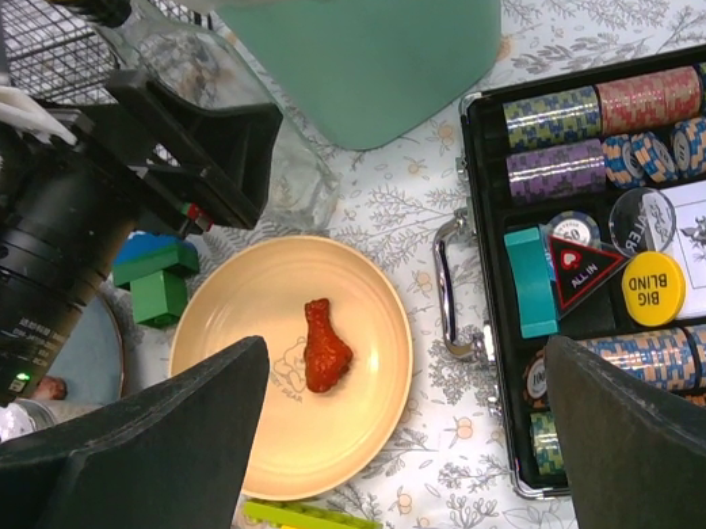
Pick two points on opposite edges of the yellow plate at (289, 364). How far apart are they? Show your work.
Actual size ≈ 19.6 cm
Edges: (236, 255), (365, 465)
Size in pixels = √((365 - 236)² + (465 - 255)²) = 246 px
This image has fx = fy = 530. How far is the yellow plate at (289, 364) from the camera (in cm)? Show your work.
Depth = focal length · actual size / size in pixels = 530 · 19.6 / 246 = 42.2 cm
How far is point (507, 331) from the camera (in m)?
0.36
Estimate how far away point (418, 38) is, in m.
0.36
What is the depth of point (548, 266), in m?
0.39
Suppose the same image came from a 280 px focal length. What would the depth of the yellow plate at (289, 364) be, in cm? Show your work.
Depth = focal length · actual size / size in pixels = 280 · 19.6 / 246 = 22.3 cm
